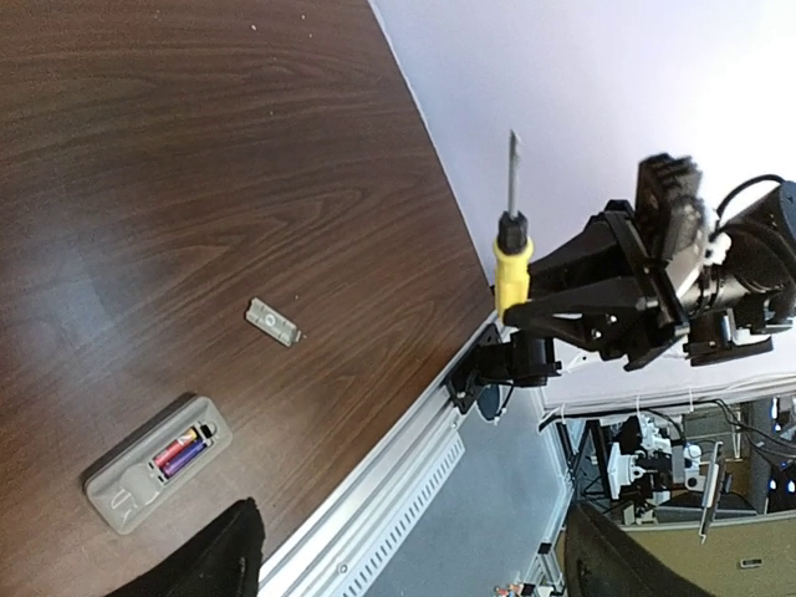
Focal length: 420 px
Query: what is distance of the screwdriver to the camera
A) 178 millimeters B) 105 millimeters
Result: A
Query: Test item: indicate whether the screwdriver is located left or right of the gripper.
A) right B) left
Result: A
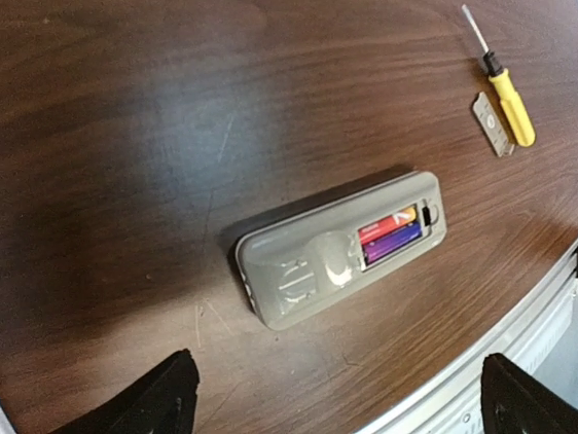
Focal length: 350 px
Query: what is distance of the screwdriver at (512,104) to the camera
A) 277 millimeters B) 150 millimeters
Result: A
Query: Test item: indicate whether the screwdriver is located left or right of the gripper.
A) left B) right
Result: B
